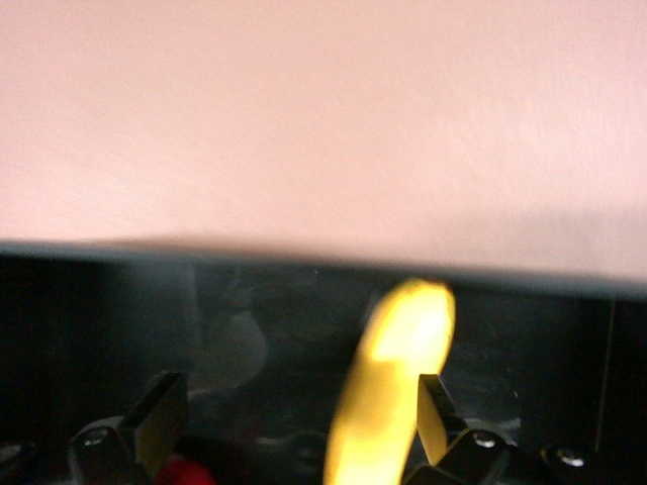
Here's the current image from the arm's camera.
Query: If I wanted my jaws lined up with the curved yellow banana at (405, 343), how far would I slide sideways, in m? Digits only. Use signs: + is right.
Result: 0.046
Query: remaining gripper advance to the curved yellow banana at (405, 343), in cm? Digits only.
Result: 1.4
